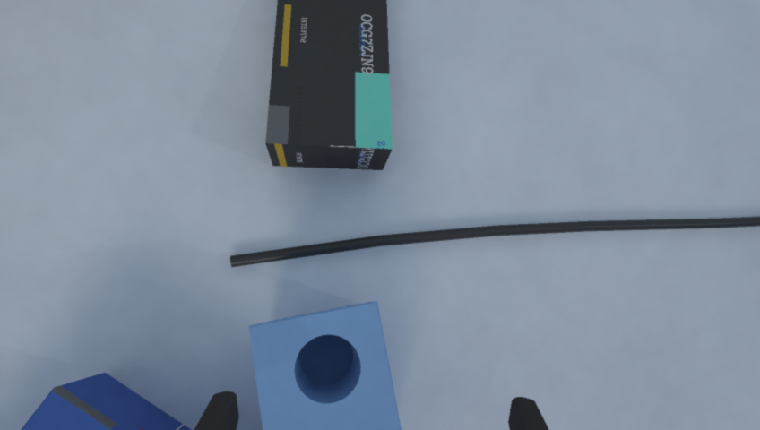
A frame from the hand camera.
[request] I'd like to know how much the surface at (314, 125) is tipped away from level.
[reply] 12°.
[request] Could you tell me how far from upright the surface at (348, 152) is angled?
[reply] 0°.
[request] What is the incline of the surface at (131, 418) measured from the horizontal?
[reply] 90°.
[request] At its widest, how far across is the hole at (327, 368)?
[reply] 2.1 cm.
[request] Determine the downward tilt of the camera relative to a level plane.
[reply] 77°.
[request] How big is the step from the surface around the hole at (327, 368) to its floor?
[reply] 3.6 cm.
